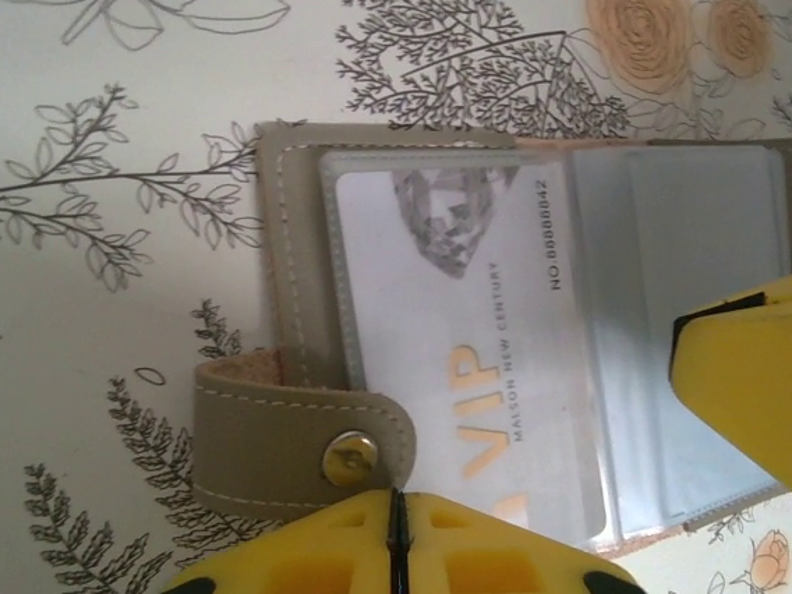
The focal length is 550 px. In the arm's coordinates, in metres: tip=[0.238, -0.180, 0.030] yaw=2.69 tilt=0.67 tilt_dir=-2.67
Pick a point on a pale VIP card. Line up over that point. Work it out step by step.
Pale VIP card: pixel (467, 346)
Where the gripper would land: (360, 495)
Error right in the picture ≈ 0.021 m
Error up in the picture ≈ 0.030 m
Picture right, in the arm's axes = (cos(yaw), sin(yaw)) = (cos(2.69), sin(2.69)) = (-0.900, 0.436)
Picture up, in the arm's axes = (-sin(yaw), cos(yaw)) = (-0.436, -0.900)
Move = error right · picture right + error up · picture up = 0.021 · (-0.900, 0.436) + 0.030 · (-0.436, -0.900) = (-0.032, -0.018) m
Target = tip + move = (0.238, -0.180) + (-0.032, -0.018) = (0.206, -0.198) m
Distance to move = √((-0.032)² + (-0.018)²) = 0.037 m
Lined up already (within 0.02 m)? 0.037 ≥ 0.02, so no
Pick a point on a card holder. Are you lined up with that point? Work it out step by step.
Card holder: pixel (663, 262)
Where the gripper would land: (360, 495)
Error right in the picture ≈ 0.081 m
Error up in the picture ≈ 0.050 m
Picture right, in the arm's axes = (cos(yaw), sin(yaw)) = (cos(2.69), sin(2.69)) = (-0.900, 0.436)
Picture up, in the arm's axes = (-sin(yaw), cos(yaw)) = (-0.436, -0.900)
Move = error right · picture right + error up · picture up = 0.081 · (-0.900, 0.436) + 0.050 · (-0.436, -0.900) = (-0.095, -0.010) m
Target = tip + move = (0.238, -0.180) + (-0.095, -0.010) = (0.143, -0.190) m
Distance to move = √((-0.095)² + (-0.010)²) = 0.096 m
Lined up (within 0.02 m)? 0.096 ≥ 0.02, so no
